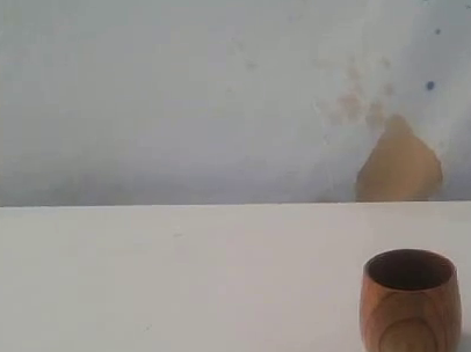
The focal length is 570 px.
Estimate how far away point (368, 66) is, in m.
0.74
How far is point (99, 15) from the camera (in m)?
0.74
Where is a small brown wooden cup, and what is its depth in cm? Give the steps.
Position in the image: (410, 301)
Opposite edges: (360, 312), (461, 312)
Size in the image = 461 - 360 = 101 px
True size ~ 7.2 cm
Depth = focal length * true size / size in the image = 570 * 7.2 / 101 = 40.6 cm
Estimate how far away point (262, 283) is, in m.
0.57
